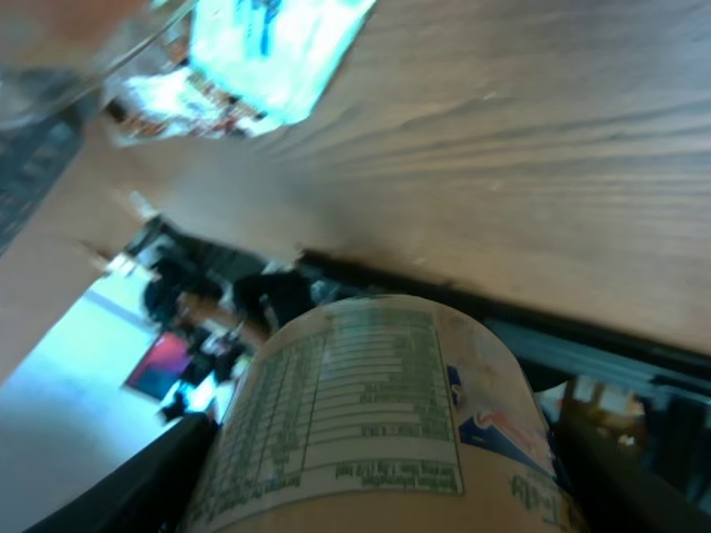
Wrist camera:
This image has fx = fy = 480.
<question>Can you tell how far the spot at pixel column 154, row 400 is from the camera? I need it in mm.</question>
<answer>3130 millimeters</answer>
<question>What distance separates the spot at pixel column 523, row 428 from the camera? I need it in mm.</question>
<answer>73 millimeters</answer>
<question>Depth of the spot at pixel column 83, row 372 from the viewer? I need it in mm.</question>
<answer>3896 millimeters</answer>
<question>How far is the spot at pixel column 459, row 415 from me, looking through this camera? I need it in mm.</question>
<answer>69 millimeters</answer>
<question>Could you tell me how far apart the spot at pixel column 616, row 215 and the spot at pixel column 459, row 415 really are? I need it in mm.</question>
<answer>193 millimeters</answer>
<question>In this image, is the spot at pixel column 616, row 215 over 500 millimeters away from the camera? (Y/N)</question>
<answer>N</answer>
